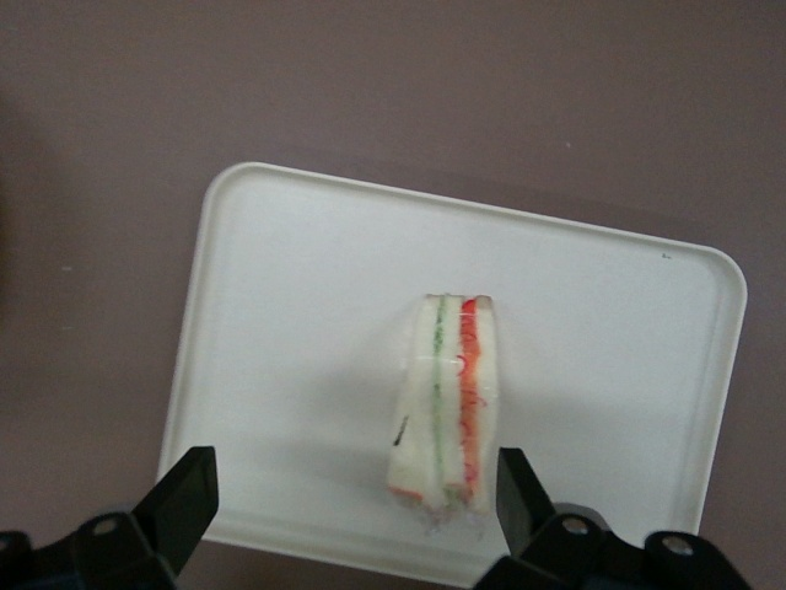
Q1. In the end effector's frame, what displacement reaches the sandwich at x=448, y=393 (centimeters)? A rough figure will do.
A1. 5 right / 3 down / 13 forward

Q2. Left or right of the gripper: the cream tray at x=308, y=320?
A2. left

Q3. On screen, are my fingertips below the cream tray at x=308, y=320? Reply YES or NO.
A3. YES

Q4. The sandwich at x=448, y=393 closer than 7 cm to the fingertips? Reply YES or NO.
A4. NO

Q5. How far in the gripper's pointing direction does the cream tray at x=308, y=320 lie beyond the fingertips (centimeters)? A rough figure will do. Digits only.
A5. 18

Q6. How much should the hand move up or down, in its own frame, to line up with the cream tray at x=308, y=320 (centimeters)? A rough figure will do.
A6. 1 up

